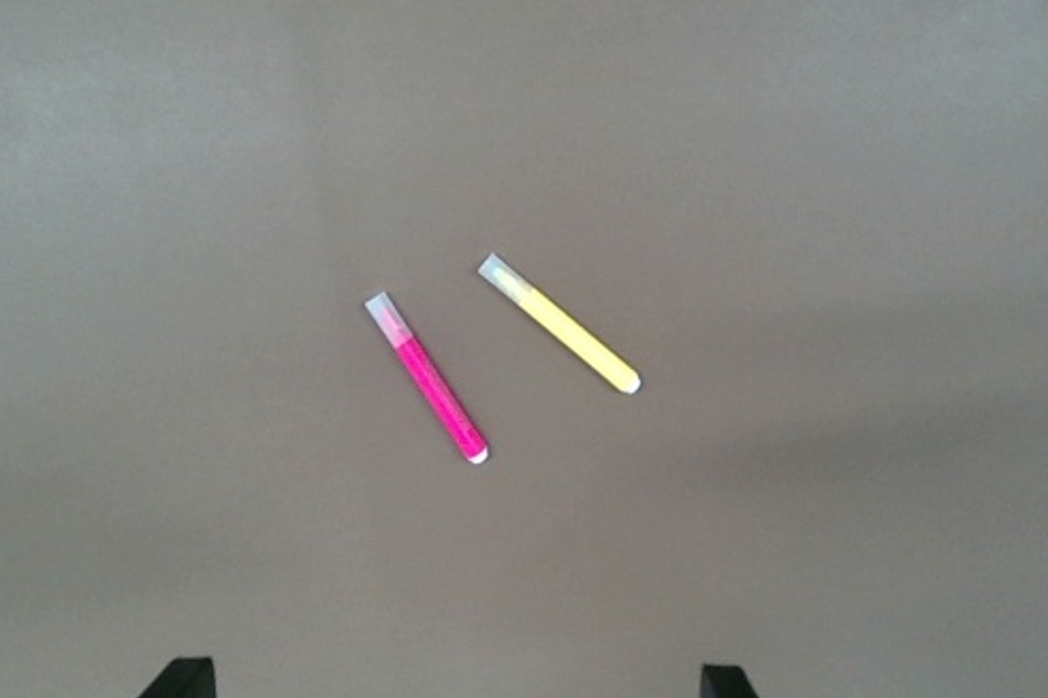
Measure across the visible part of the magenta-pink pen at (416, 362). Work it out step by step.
True span ≈ 13.2 cm
Edge pixels: (373, 297), (482, 460)
Apparent span = √((482 - 373)² + (460 - 297)²) = 196 px
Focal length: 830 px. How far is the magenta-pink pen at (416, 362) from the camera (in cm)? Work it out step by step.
Distance from the camera = focal length × true span / apparent span = 830 × 13.2 / 196 = 55.9 cm
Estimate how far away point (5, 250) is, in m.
0.535
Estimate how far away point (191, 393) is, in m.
0.559
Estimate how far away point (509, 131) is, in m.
0.520
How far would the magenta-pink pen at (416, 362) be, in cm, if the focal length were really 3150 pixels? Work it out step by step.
Distance from the camera = focal length × true span / apparent span = 3150 × 13.2 / 196 = 212.1 cm
